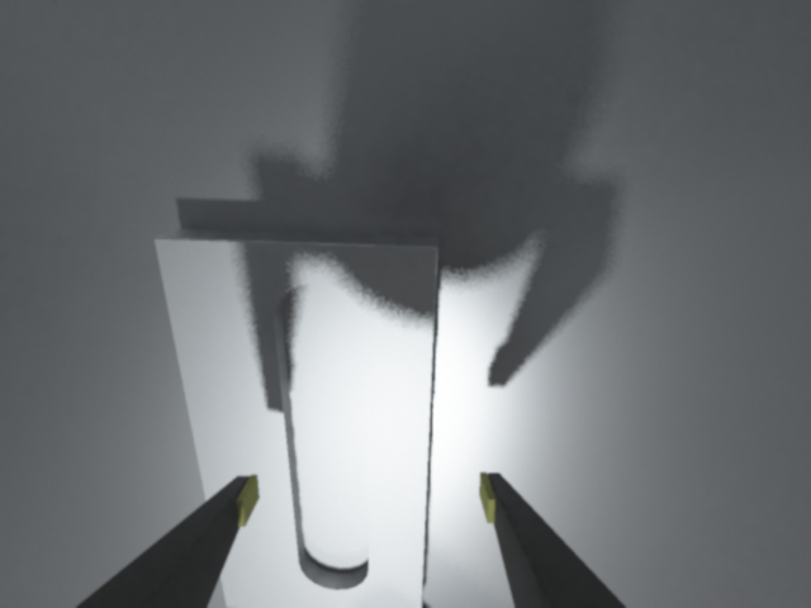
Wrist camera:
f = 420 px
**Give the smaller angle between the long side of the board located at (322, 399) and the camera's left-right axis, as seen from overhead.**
approx. 89°

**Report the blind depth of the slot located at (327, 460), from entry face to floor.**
approx. 0.8 centimeters

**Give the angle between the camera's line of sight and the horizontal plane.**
approx. 69°

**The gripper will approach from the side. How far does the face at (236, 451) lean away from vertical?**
approx. 90°

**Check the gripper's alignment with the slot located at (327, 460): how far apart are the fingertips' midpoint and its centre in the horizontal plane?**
approx. 2.3 centimeters

